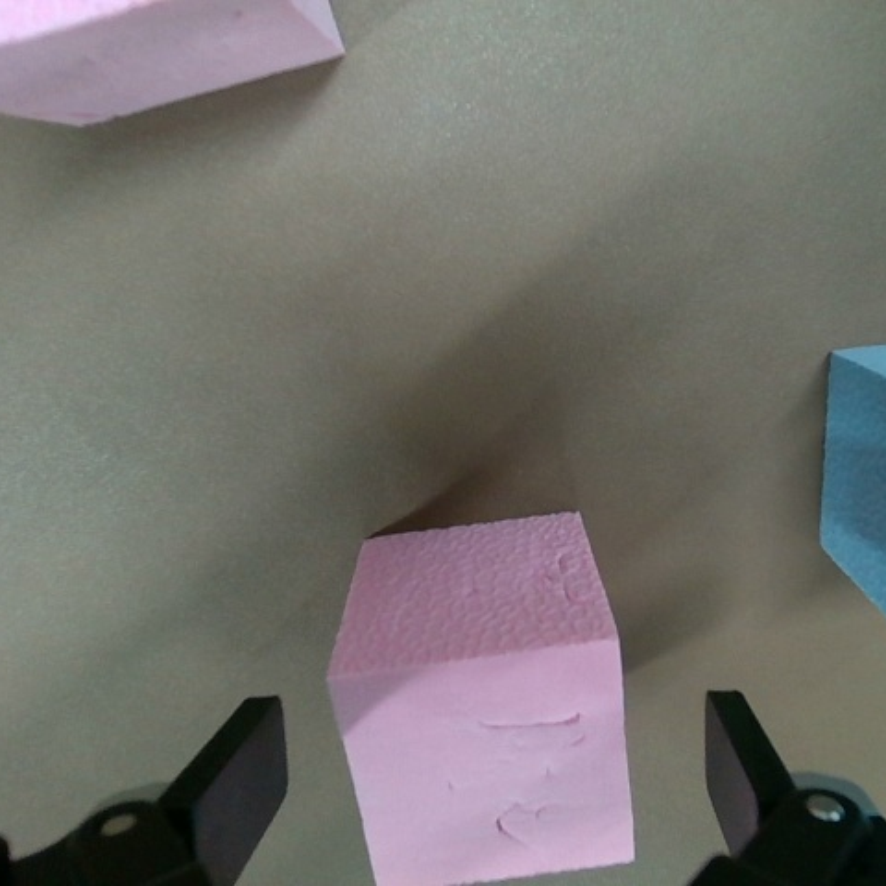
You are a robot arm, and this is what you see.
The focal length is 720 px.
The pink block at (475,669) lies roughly 3 cm from the fingertips.
